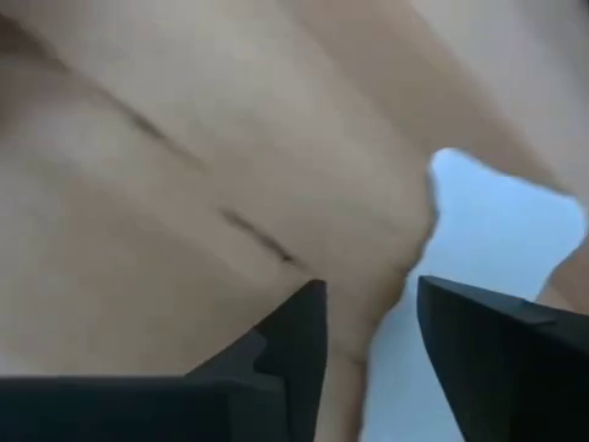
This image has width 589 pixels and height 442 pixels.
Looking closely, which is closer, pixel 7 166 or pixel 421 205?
pixel 7 166

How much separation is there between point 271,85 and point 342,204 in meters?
0.037

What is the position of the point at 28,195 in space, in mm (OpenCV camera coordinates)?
(-57, -5, 90)

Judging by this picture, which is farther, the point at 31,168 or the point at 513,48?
the point at 513,48

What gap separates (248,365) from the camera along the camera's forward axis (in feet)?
0.203

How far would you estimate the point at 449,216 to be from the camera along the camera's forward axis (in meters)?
0.124

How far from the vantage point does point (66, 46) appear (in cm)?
9.0

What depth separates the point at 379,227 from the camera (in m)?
0.117

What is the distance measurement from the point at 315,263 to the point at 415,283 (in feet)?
0.114

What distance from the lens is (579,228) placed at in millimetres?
140

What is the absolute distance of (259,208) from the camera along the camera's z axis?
0.105 meters

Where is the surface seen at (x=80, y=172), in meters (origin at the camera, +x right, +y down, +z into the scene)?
(-0.047, -0.011, 0.093)

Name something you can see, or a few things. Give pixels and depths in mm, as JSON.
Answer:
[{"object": "desk", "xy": [161, 184], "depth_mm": 97}]

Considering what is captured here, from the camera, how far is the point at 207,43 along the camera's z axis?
0.097 metres

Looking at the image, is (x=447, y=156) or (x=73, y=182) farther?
(x=447, y=156)

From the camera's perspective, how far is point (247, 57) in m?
0.100

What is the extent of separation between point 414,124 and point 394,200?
2.3cm

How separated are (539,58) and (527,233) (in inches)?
2.38
